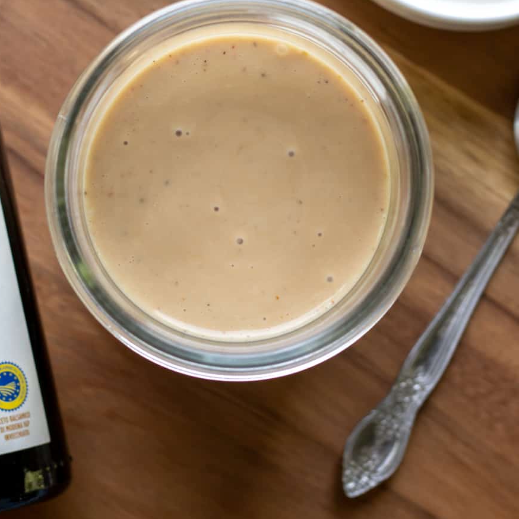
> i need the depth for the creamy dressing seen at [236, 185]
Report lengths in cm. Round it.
30 cm
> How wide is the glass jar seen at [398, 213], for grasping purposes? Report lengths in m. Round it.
0.09 m
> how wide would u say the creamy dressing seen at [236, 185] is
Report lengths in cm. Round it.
7 cm
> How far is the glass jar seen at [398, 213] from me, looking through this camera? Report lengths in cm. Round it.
31 cm
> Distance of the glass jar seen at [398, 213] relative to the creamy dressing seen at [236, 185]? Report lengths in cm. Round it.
4 cm
